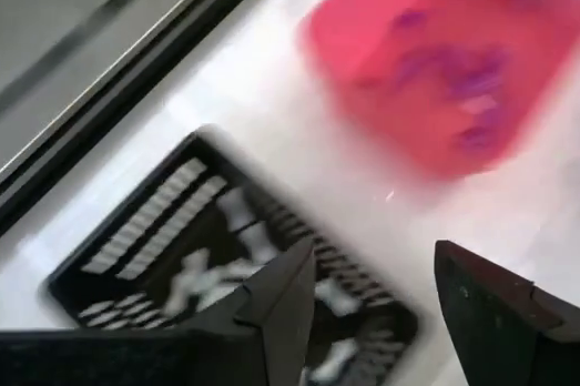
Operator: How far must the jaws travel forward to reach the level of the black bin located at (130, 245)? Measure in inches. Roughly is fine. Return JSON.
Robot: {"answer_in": 3}
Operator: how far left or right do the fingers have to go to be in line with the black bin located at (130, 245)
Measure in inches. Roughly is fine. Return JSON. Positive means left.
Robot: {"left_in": 5}
